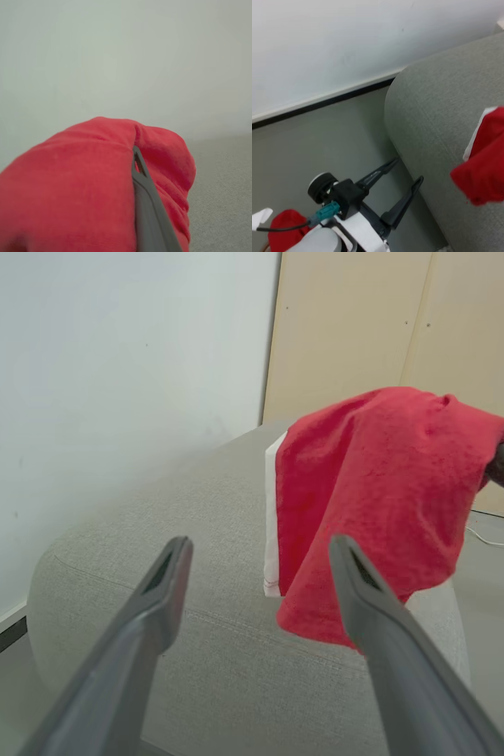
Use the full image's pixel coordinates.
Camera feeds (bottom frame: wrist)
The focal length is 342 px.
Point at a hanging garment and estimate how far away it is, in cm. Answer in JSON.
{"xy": [378, 483], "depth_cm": 18.9}
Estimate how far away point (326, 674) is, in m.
0.336
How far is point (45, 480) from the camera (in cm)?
67.3
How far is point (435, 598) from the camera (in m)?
0.416
